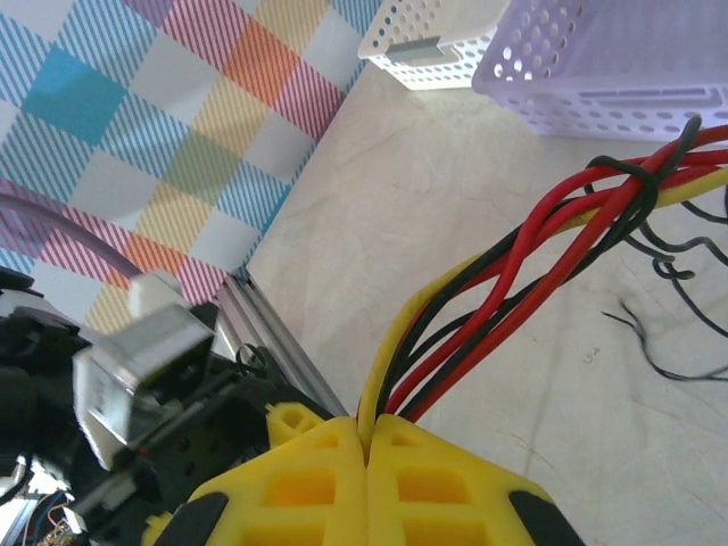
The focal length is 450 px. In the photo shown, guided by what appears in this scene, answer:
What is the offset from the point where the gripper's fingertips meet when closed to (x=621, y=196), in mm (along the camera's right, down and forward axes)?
(58, -53, 7)

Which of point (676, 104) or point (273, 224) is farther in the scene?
point (273, 224)

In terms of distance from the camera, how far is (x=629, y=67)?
0.336 meters

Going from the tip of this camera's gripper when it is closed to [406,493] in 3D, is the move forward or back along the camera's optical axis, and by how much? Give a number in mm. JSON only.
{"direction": "back", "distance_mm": 21}

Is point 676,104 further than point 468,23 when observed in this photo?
No

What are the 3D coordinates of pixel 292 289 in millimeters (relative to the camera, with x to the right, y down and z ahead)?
(-85, 19, 578)

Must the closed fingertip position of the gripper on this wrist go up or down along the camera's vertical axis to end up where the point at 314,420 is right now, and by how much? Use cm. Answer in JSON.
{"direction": "down", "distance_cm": 3.8}

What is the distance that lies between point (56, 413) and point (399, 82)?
51.5 centimetres

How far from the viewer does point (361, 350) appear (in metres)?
0.441

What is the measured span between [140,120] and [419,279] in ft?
1.469

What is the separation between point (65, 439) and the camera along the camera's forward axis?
22.2 centimetres

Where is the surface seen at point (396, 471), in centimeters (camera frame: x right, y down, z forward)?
(0.6, 3.1, 7.0)

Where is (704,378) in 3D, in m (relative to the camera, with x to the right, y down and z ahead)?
(0.185, 0.055, 0.237)

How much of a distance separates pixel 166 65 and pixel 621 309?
60.3 cm

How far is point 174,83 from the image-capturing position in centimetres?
60.2

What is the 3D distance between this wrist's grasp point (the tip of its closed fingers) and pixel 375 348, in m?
0.337

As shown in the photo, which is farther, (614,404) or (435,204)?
(435,204)

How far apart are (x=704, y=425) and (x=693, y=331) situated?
0.051 metres

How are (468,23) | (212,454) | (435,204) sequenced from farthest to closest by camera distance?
(468,23)
(435,204)
(212,454)

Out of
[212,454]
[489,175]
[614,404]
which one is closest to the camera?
[212,454]

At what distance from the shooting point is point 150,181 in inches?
24.95

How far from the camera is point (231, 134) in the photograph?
0.663 metres

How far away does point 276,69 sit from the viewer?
660 mm

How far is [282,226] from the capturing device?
66.7 centimetres

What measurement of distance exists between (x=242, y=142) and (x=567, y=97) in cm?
50.5

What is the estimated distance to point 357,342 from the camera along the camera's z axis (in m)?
0.448

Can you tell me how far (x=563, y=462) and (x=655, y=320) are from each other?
102mm
